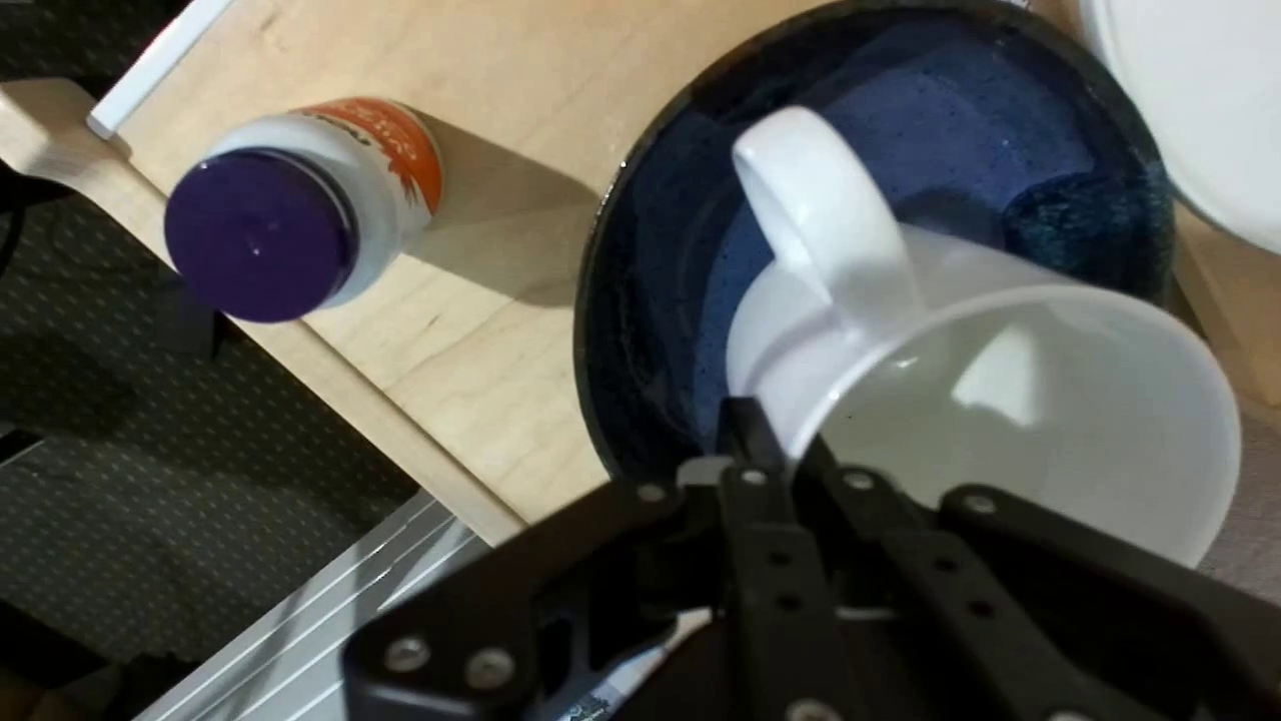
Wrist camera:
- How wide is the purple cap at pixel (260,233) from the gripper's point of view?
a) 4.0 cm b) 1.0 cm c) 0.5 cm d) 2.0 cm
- a)
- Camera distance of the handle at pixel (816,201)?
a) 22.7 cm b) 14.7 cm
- b)
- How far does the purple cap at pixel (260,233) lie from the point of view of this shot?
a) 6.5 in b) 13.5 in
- a)
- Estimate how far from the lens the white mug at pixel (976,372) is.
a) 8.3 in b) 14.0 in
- a)
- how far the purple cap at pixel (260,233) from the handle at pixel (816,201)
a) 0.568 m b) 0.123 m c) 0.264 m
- b)
